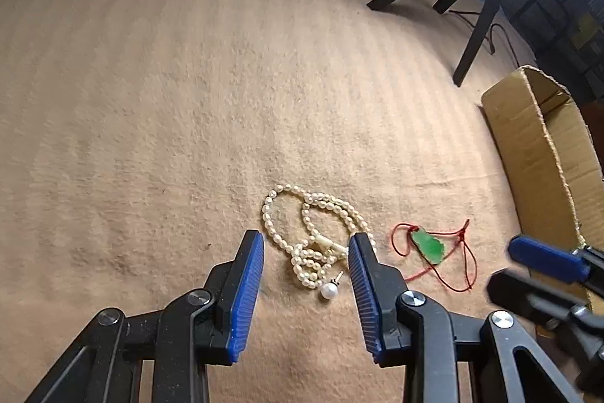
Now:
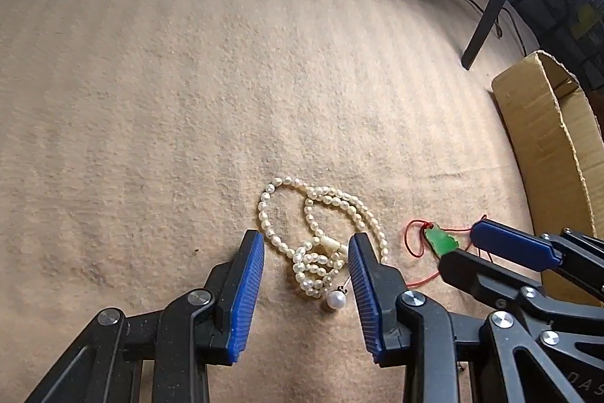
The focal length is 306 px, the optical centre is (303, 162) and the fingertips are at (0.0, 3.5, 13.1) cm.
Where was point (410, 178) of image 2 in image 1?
[397, 186]
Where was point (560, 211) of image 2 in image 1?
[547, 217]
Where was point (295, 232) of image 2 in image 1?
[294, 232]
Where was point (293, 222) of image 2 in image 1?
[292, 223]
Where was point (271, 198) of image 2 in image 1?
[273, 202]
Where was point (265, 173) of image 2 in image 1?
[268, 181]
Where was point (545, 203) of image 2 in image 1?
[533, 210]
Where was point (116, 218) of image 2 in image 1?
[140, 216]
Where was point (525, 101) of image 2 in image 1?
[511, 114]
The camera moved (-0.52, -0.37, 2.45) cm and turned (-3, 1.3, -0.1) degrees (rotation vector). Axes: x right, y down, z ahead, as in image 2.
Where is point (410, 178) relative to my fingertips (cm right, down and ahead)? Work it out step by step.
Same point in image 1: (397, 186)
Lens distortion: small
Without the rotation = (397, 186) rotated by (3, -1.3, 0.1) degrees = (389, 170)
Parallax in x = 389 − 410 = -21 px
Pixels from centre = 389 − 303 = 86 px
Depth = (focal length × move right − pixels from centre × move ahead) / parallax = (306 × (-0.52) − 86 × 2.45) / (-21) = (-159.12 − 210.7) / (-21) = -369.82 / (-21) = 17.6 cm
Right of the camera ≈ 6.4 cm
Down from the camera ≈ 1.0 cm
Offset = (right, down, depth) − fingertips = (6.4, 1.0, 17.6) − (0.0, 3.5, 13.1) = (6.4, -2.5, 4.5) cm
Between the fingers? no
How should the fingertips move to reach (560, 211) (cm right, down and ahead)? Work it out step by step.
Same point in image 1: (547, 217)
Lens distortion: too large to triangulate
Estimated depth ≈ 18.0 cm
Right of the camera ≈ 20.8 cm
Down from the camera ≈ 4.0 cm
Offset = (right, down, depth) − fingertips = (20.8, 4.0, 18.0) − (0.0, 3.5, 13.1) = (20.8, 0.5, 4.9) cm
Between the fingers? no
